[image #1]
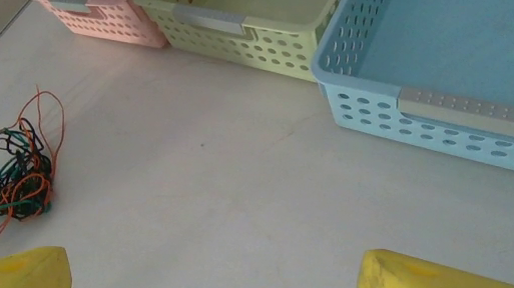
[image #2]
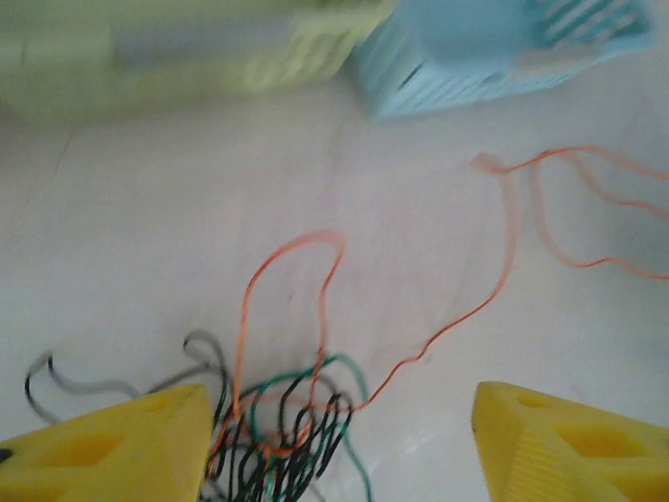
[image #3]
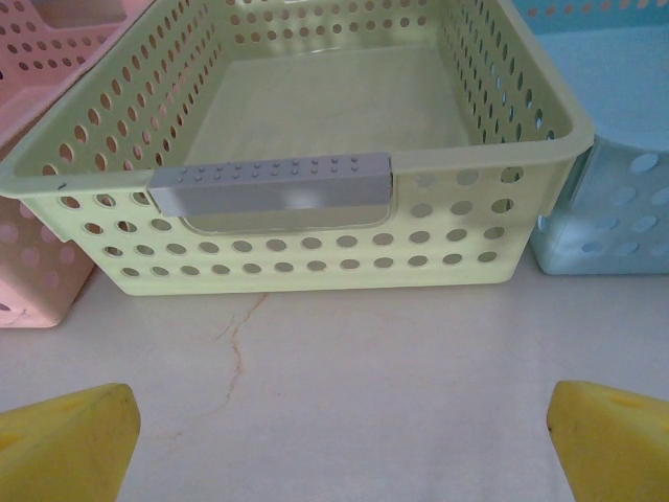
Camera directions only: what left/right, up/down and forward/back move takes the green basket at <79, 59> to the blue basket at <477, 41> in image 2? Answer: 22 cm to the right, 10 cm up, 18 cm forward
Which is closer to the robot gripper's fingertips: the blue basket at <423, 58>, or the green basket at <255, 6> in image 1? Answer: The blue basket
